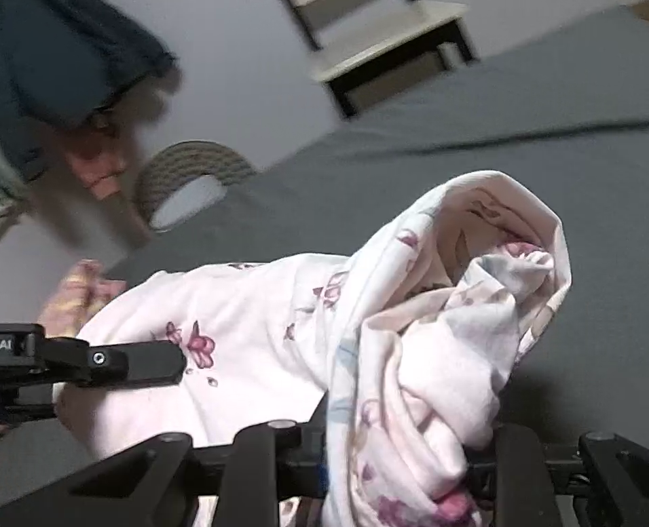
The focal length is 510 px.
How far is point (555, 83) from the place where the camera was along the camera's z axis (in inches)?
17.37

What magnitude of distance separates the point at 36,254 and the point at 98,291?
103.9cm

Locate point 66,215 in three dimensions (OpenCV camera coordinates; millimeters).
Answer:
(-925, -176, 1603)

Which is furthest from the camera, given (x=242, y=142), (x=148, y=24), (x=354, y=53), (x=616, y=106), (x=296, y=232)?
(x=242, y=142)

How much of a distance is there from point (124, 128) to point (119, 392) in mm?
1743

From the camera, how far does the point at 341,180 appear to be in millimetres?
515

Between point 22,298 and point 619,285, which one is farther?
point 22,298

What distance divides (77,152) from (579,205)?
1480 millimetres

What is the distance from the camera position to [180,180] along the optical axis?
70.40 inches

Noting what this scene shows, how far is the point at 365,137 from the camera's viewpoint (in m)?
0.568

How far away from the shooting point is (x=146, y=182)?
1772 mm

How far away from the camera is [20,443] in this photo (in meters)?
0.492

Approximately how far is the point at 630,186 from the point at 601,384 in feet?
0.514

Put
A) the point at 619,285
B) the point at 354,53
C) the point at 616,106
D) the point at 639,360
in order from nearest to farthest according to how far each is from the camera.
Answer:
the point at 639,360 < the point at 619,285 < the point at 616,106 < the point at 354,53

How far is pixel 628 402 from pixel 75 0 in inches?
65.75

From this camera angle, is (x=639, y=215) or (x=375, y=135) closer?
(x=639, y=215)

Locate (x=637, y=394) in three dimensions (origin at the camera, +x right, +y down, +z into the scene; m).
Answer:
(0.143, 0.060, 0.191)

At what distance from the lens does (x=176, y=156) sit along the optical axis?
5.777 feet

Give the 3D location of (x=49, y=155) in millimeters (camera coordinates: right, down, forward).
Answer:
(-850, -331, 1337)

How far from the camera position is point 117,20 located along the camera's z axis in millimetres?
1358

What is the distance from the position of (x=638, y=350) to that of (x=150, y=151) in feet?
5.973

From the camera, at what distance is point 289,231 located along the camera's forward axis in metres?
0.494

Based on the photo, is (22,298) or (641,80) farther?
(22,298)
